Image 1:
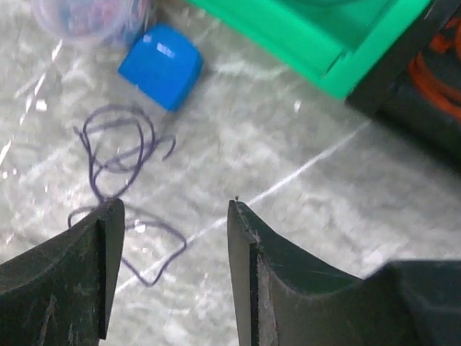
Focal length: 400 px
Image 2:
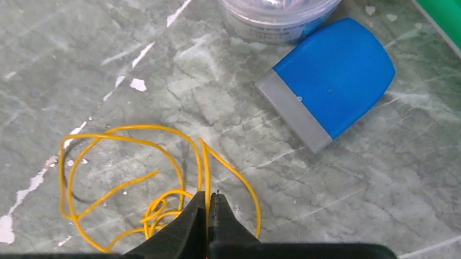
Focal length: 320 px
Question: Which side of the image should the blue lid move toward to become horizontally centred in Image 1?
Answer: right

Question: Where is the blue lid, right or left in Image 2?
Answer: right

